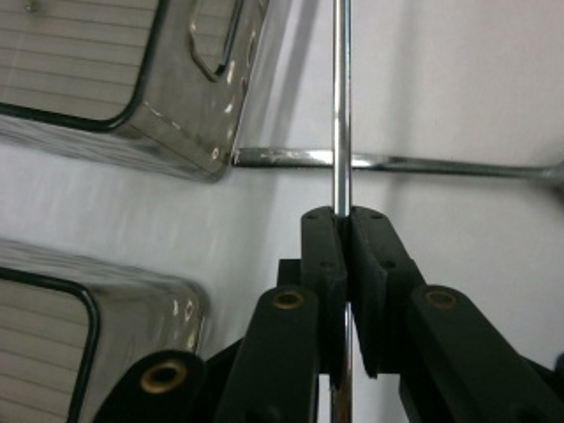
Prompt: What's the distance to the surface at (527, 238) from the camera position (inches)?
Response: 5.9 in

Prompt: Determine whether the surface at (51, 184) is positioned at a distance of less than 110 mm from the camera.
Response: Nope

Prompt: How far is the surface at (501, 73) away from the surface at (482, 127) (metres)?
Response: 0.026 m

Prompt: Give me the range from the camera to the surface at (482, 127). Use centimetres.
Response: 15.8 cm

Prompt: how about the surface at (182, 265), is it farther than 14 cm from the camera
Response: Yep

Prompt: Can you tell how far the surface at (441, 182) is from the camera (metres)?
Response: 0.159 m

